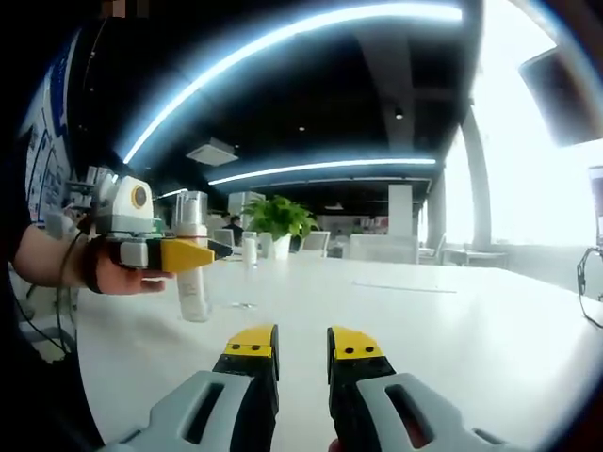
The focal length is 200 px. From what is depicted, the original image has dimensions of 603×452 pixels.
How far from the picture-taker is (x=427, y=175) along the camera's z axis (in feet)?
13.132

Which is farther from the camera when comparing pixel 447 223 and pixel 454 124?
pixel 447 223

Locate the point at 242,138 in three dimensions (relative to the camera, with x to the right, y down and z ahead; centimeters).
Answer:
(-121.1, -167.6, 316.5)

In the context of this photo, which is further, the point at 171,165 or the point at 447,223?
the point at 171,165

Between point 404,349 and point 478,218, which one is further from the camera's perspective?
point 478,218

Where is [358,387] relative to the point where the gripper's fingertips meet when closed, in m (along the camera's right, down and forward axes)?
(0.005, -0.002, -0.076)

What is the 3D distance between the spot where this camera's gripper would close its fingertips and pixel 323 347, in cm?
9.9

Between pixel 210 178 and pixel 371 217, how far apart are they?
4.328m

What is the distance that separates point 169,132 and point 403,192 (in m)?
5.386

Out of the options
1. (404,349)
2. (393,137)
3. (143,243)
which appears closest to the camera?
(143,243)

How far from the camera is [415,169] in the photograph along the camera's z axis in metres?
3.831

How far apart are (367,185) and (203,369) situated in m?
5.181

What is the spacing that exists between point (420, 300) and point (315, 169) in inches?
169.48

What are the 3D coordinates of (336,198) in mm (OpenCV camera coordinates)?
(704, -904, 5221)

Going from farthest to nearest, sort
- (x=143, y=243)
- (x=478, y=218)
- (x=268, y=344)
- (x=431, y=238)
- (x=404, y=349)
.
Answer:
1. (x=431, y=238)
2. (x=478, y=218)
3. (x=404, y=349)
4. (x=143, y=243)
5. (x=268, y=344)

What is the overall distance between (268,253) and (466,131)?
2.759 meters

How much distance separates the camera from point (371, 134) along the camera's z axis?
289.6 cm

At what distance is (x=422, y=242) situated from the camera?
15.368 feet

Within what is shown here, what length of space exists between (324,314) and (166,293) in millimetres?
287

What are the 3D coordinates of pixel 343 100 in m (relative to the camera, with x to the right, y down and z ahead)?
(0.441, -1.758, 2.218)

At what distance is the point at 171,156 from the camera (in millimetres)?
3408

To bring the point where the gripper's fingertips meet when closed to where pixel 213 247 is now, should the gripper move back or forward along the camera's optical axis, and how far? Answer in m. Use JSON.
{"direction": "forward", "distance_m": 0.055}

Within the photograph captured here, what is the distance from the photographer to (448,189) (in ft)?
10.030

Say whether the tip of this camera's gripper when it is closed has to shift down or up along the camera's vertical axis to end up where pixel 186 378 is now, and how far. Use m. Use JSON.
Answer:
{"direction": "down", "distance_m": 0.064}

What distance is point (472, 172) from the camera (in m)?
1.807

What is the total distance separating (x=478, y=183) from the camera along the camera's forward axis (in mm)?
1673

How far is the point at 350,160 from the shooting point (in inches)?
144.45
